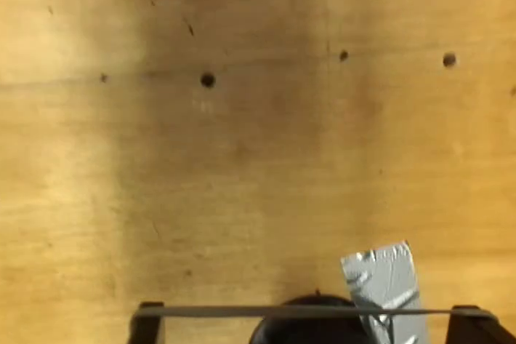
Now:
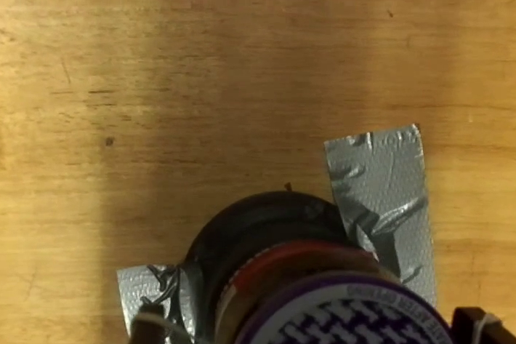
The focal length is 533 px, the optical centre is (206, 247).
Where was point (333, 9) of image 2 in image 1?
[339, 170]
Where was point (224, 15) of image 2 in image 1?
[262, 182]
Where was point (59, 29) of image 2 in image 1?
[150, 202]
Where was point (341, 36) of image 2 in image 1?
[346, 188]
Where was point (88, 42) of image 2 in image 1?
[170, 209]
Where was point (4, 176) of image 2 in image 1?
[117, 302]
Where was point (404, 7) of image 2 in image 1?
[389, 164]
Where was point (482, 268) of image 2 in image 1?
hidden
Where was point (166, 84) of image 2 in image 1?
[226, 231]
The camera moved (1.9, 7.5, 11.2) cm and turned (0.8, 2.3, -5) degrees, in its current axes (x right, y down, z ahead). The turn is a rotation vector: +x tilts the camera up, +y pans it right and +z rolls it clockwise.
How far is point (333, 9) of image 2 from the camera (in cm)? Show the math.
Match in image 1: (339, 170)
Lens distortion: small
Corrected for the turn = (339, 170) rotated by (-0.8, -2.3, 5) degrees = (322, 189)
Disparity in y = 189 − 9 = 180 px
Pixels from centre = 189 − 247 = -58 px
Depth = (focal length × move down − pixels from centre × move ahead) ÷ disparity = (533 × 7.5 − (-58) × 11.2) ÷ 180 = (3997.5 − (-649.6)) ÷ 180 = 4647.1 ÷ 180 = 25.8 cm
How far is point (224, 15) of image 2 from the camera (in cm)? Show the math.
Match in image 1: (262, 182)
Lens distortion: small
Corrected for the turn = (262, 182) rotated by (-0.8, -2.3, 5) degrees = (245, 194)
Disparity in y = 194 − 15 = 179 px
Pixels from centre = 194 − 247 = -53 px
Depth = (focal length × move down − pixels from centre × move ahead) ÷ disparity = (533 × 7.5 − (-53) × 11.2) ÷ 179 = (3997.5 − (-593.6)) ÷ 179 = 4591.1 ÷ 179 = 25.6 cm
